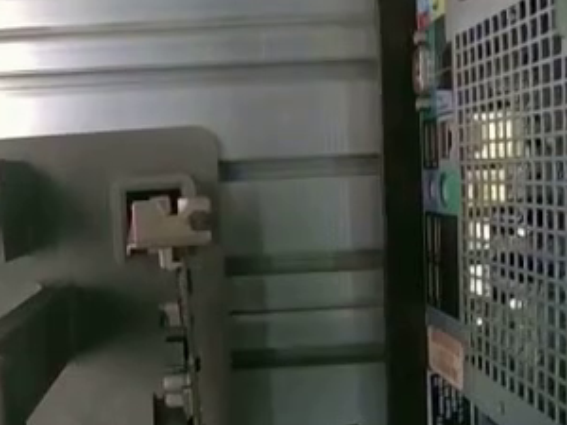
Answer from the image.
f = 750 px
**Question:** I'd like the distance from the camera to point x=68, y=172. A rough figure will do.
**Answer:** About 12 inches from the camera.

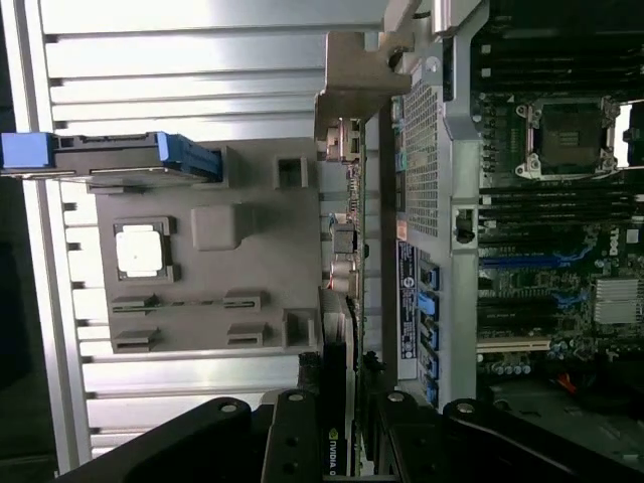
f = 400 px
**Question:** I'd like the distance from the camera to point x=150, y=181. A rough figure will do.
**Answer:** About 13 inches from the camera.

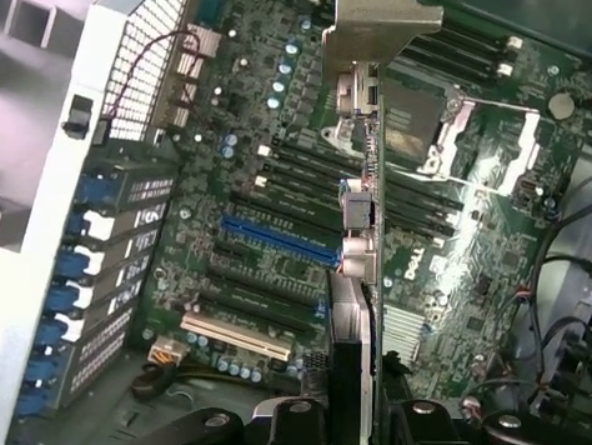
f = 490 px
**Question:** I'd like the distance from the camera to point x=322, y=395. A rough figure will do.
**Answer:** About 5 inches from the camera.

